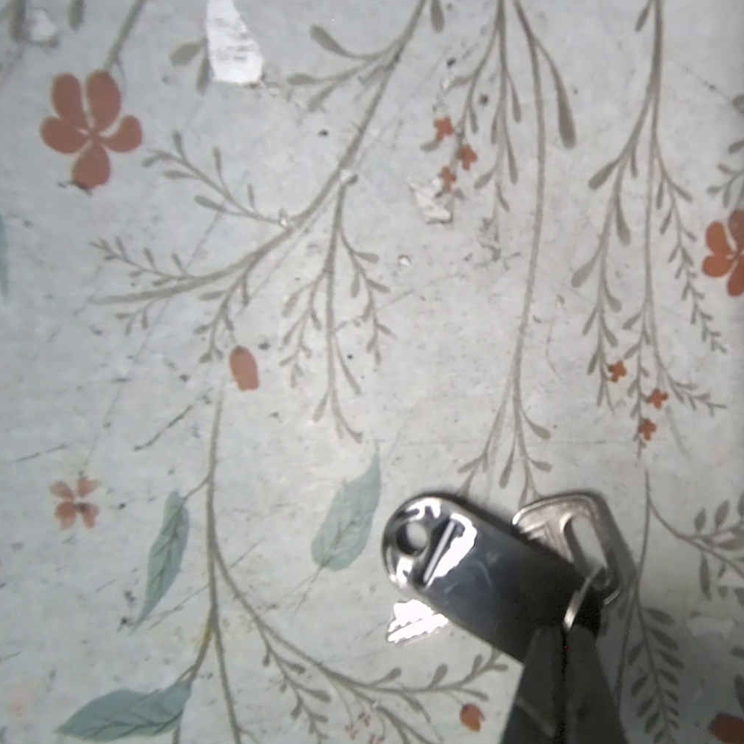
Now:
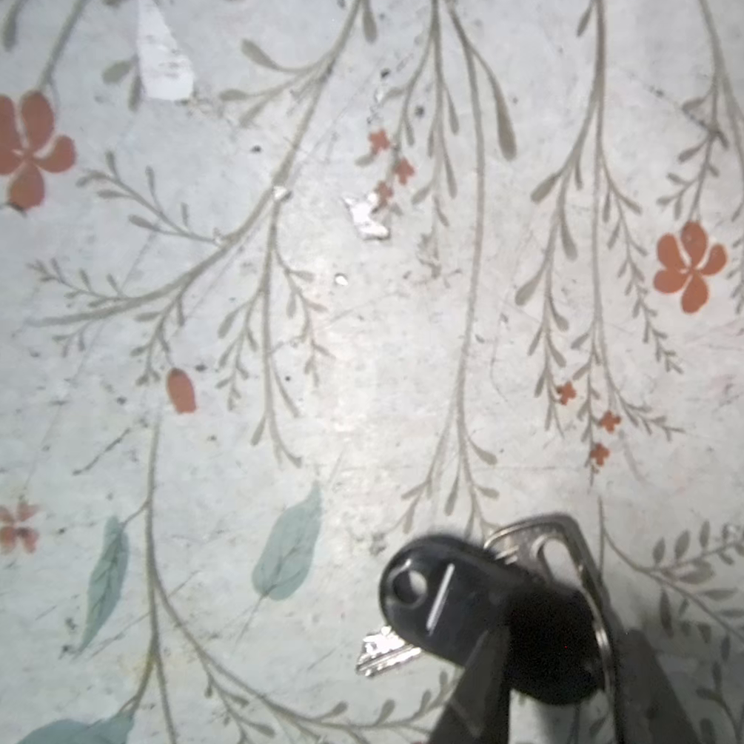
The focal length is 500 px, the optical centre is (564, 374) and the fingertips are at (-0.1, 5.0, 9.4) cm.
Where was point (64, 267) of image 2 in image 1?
[129, 246]
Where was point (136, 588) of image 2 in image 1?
[196, 561]
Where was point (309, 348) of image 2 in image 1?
[372, 327]
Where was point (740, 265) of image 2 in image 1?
out of view
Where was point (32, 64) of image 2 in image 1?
[99, 44]
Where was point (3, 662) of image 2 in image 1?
[60, 635]
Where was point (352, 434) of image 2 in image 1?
[411, 411]
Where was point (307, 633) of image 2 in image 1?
[364, 602]
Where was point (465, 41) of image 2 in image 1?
[529, 33]
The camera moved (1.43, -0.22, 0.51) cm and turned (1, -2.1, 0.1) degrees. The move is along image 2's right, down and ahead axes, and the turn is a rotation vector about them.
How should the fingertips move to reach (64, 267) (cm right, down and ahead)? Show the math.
In image 1: (129, 246)
Lens distortion: small
Without the rotation = (129, 246) rotated by (-1, 2.1, -0.1) degrees = (162, 260)
Disparity in x = 162 - 64 = 98 px
Pixels from centre = 162 - 564 = -402 px
Depth = (focal length * move right - pixels from centre * move ahead) / disparity = (500 * 1.43 - (-402) * 0.51) / 98 = (715 - (-205.02)) / 98 = 920.02 / 98 = 9.4 cm
Right of the camera = (x - centre x) * depth / focal length = (64 - 564) * 9.4 / 500 = -9.4 cm
Down from the camera = (y - centre y) * depth / focal length = (267 - 374) * 9.4 / 500 = -2.0 cm
From the fingertips = (right, down, depth) - fingertips = (-9.4, -2.0, 9.4) - (-0.1, 5.0, 9.4) = (-9.3, -7.0, 0.0) cm
Between the fingers? no
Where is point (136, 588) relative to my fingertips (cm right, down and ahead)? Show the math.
In image 1: (196, 561)
Lens distortion: small
Without the rotation = (196, 561) rotated by (-1, 2.1, -0.1) degrees = (222, 567)
Disparity in x = 222 - 136 = 86 px
Pixels from centre = 222 - 564 = -342 px
Depth = (focal length * move right - pixels from centre * move ahead) / disparity = (500 * 1.43 - (-342) * 0.51) / 86 = (715 - (-174.42)) / 86 = 889.42 / 86 = 10.3 cm
Right of the camera: about -8.8 cm
Down from the camera: about 4.2 cm
From the fingertips = (right, down, depth) - fingertips = (-8.8, 4.2, 10.3) - (-0.1, 5.0, 9.4) = (-8.7, -0.8, 0.9) cm
Between the fingers? no
